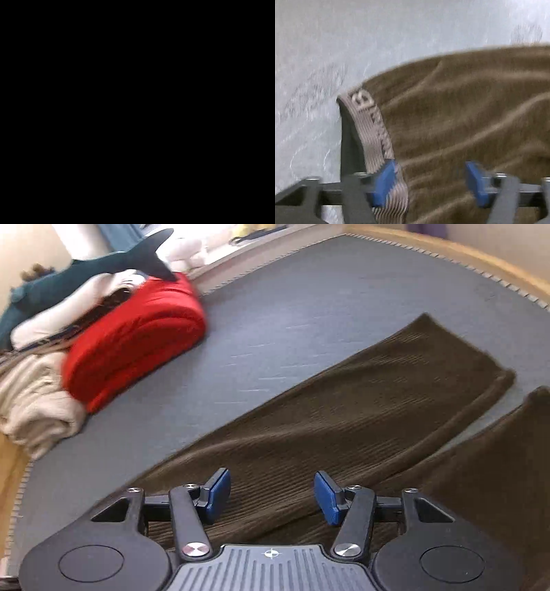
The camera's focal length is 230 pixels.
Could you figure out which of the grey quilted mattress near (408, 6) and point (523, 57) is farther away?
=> The grey quilted mattress near (408, 6)
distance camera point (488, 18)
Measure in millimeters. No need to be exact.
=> 468 millimeters
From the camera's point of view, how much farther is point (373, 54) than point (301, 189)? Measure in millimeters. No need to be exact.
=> 317 millimeters
